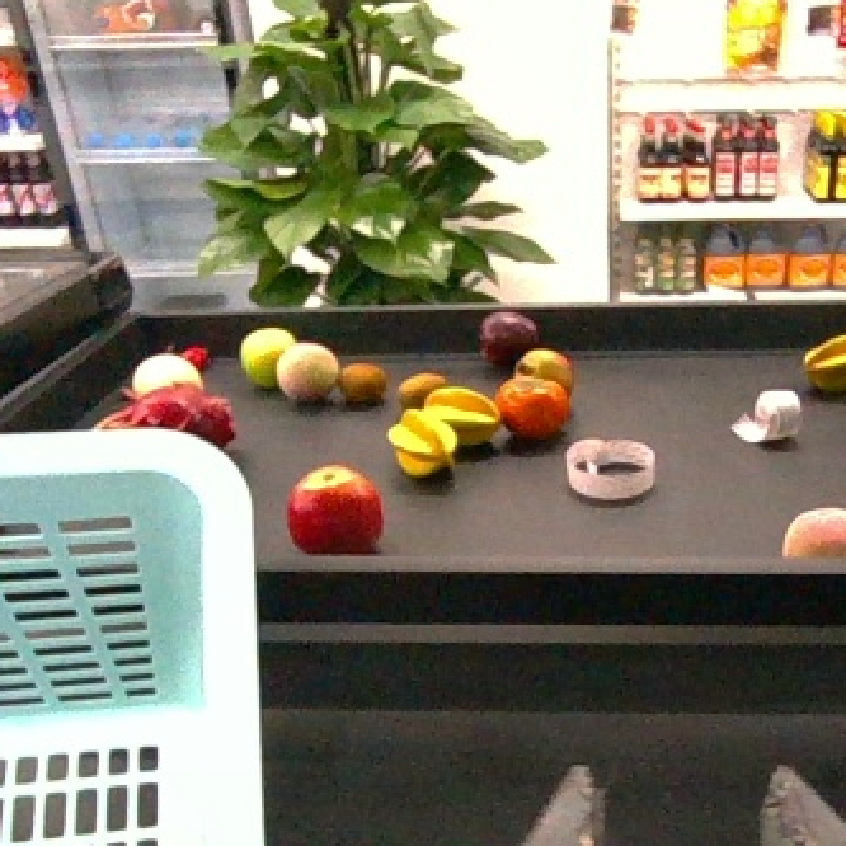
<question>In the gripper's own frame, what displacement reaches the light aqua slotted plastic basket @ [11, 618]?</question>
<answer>It's 9.7 inches left, 6.4 inches down and 11.0 inches forward.</answer>
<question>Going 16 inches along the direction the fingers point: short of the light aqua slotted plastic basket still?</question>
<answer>no</answer>
